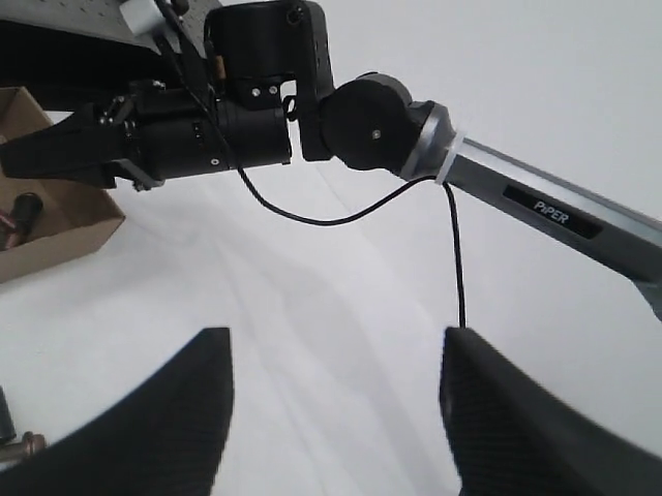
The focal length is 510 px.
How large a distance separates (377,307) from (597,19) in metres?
0.460

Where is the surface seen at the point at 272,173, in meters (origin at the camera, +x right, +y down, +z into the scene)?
(-0.087, -0.078, 0.749)

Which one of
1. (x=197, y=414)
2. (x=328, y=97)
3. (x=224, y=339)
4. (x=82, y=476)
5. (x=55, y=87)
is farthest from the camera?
(x=55, y=87)

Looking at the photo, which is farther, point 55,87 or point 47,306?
point 55,87

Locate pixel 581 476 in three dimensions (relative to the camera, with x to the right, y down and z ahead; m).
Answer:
(0.030, 0.031, 0.063)

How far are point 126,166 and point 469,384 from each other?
269 millimetres

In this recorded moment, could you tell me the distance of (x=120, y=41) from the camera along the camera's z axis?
1.917 ft

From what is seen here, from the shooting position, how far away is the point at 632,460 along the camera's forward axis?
0.068m

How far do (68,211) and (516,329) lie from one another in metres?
0.595

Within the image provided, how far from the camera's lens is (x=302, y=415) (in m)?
0.495

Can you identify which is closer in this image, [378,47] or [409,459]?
[409,459]

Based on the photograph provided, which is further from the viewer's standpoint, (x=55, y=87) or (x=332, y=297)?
(x=332, y=297)

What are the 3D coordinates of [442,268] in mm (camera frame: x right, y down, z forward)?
(168, 64, 778)

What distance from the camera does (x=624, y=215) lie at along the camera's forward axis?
328 mm

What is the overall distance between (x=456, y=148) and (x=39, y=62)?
44.5 centimetres

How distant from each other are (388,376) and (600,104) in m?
0.430

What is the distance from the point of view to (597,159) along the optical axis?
65.4cm

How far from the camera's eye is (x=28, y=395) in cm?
33.5

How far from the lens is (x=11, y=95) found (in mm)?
423

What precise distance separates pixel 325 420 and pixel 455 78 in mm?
490

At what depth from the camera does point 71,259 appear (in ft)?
1.366

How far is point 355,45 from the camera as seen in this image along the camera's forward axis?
0.789 meters

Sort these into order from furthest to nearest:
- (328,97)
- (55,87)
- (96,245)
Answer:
(55,87)
(96,245)
(328,97)
